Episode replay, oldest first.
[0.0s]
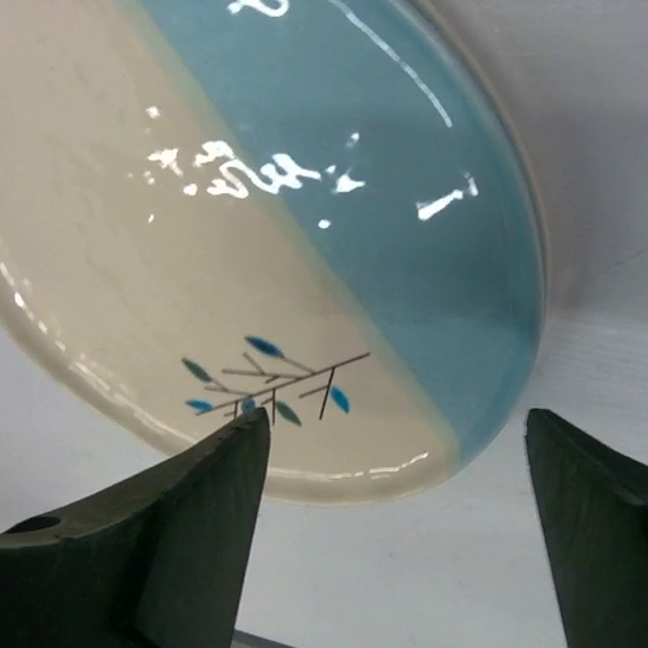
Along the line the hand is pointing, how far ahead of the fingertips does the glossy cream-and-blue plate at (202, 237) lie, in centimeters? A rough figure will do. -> 7 centimeters.
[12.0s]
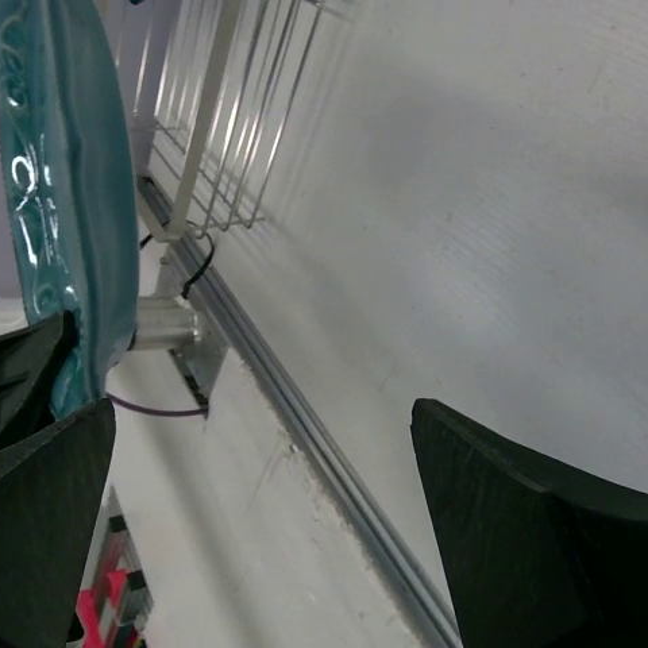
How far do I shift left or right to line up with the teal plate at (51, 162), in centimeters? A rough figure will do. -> Left 9 centimeters.
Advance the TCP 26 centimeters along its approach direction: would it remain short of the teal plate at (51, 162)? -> Nope.
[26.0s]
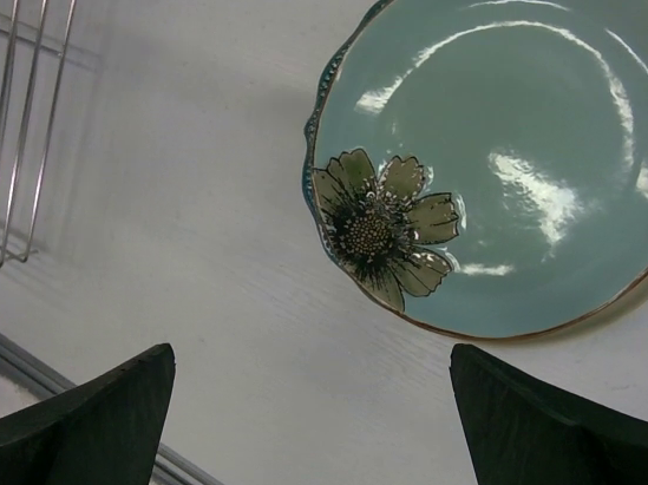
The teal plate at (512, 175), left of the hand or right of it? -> Right.
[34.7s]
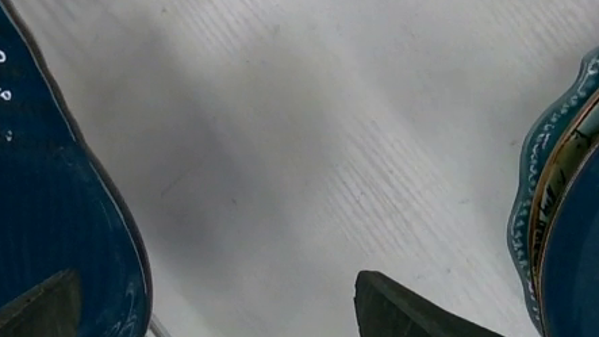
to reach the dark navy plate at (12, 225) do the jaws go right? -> Nope.
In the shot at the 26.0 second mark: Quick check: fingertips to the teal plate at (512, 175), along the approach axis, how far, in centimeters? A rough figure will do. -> 13 centimeters.
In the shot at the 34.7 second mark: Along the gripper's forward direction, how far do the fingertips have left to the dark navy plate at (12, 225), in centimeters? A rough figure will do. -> 7 centimeters.
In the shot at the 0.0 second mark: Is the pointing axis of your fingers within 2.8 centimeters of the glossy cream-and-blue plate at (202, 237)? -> Nope.
